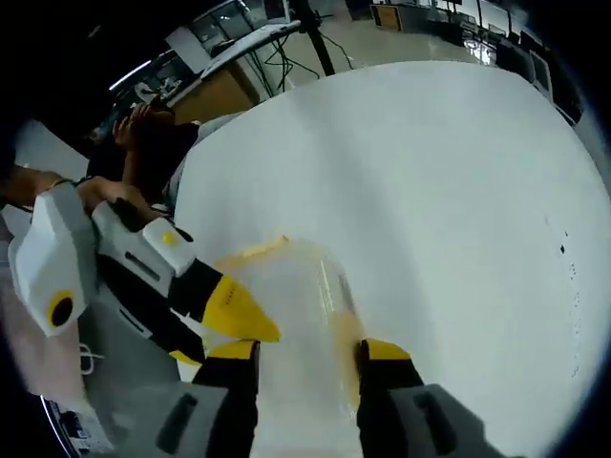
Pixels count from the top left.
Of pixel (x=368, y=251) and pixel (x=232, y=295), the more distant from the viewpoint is pixel (x=368, y=251).
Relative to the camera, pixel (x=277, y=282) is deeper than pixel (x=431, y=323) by 5.8 cm.
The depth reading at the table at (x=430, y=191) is 18.9 cm.
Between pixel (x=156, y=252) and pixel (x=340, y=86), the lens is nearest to pixel (x=156, y=252).
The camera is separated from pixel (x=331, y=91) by 31.0 cm.
